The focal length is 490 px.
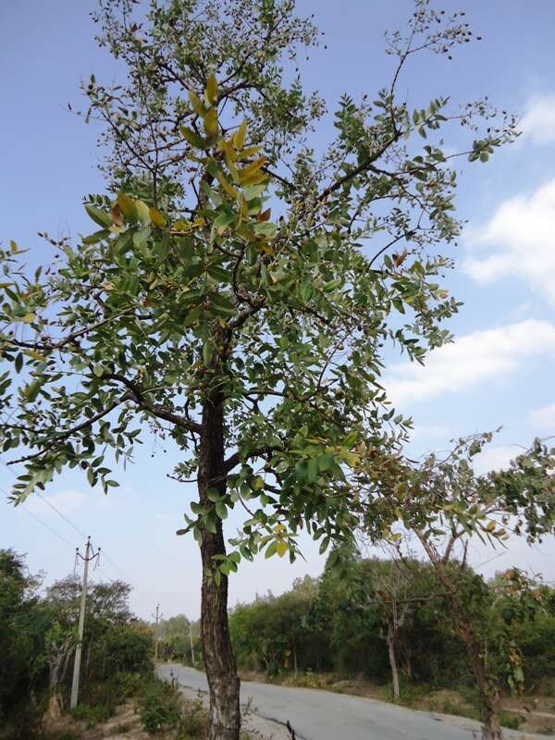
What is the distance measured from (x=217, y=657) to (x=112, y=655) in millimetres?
24784

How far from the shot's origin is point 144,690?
18562mm

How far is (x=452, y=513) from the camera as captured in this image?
2174 millimetres

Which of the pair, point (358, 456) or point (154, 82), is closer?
point (358, 456)

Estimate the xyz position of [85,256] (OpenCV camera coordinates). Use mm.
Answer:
(-1313, -775, 3354)

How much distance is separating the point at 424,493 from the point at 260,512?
3.05 ft

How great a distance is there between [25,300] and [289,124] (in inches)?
119

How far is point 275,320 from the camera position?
9.99 ft

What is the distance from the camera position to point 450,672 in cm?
2033

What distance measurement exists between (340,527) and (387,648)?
78.6ft

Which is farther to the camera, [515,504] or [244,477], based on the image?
[515,504]

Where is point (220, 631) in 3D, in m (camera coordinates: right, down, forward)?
(-0.39, 1.79, 3.36)

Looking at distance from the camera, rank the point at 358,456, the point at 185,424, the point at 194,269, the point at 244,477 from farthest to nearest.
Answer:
the point at 185,424 > the point at 244,477 > the point at 358,456 > the point at 194,269

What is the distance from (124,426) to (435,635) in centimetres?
2246

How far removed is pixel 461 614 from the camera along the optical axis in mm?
5547

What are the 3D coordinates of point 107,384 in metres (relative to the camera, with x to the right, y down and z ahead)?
(-1.05, 0.09, 3.02)

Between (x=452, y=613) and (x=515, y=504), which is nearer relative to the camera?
(x=515, y=504)

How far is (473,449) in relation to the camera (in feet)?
18.3

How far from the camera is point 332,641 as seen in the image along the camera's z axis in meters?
24.7

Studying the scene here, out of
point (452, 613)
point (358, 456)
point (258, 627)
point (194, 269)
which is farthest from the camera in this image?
point (258, 627)

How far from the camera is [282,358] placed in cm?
309

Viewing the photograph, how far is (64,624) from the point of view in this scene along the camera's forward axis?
21.2m

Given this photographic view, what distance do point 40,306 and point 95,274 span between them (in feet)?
2.17
